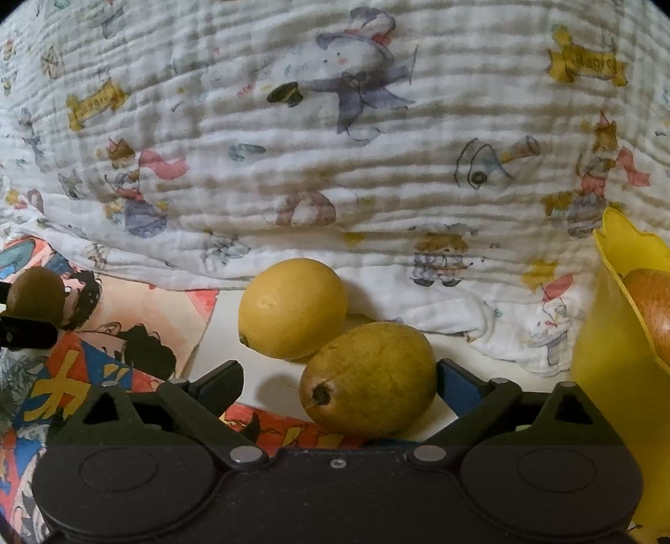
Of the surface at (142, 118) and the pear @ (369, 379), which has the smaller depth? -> the pear @ (369, 379)
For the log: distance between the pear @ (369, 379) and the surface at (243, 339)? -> 8.0 cm
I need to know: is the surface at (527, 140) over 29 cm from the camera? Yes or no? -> no
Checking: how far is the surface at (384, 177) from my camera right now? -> 15.8 cm
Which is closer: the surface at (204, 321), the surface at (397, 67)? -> the surface at (397, 67)
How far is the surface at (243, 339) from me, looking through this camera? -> 16.2 cm
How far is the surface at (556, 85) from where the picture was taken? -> 10.3 cm
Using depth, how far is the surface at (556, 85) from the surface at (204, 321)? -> 25.5 cm
